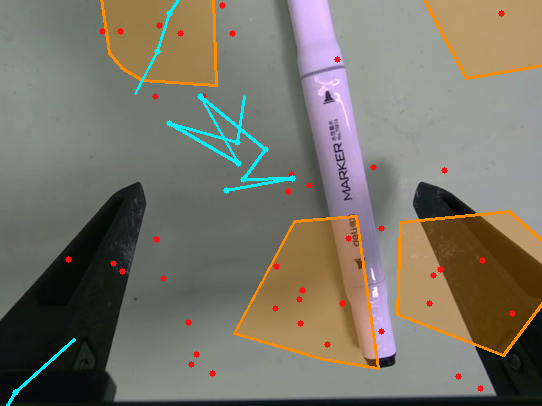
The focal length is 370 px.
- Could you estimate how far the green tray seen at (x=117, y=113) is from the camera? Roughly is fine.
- 148 millimeters
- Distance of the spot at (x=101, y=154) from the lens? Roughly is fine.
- 151 millimeters
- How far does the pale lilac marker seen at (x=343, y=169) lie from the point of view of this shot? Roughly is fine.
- 132 millimeters
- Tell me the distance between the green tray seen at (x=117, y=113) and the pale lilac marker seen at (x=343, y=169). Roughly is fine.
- 95 millimeters
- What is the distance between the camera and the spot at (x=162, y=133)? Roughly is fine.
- 149 millimeters
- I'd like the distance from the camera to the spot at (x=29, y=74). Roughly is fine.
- 147 millimeters
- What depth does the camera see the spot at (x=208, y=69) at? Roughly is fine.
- 145 millimeters
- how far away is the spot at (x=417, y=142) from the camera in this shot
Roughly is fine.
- 146 millimeters
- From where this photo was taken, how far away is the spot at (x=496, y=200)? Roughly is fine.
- 149 millimeters
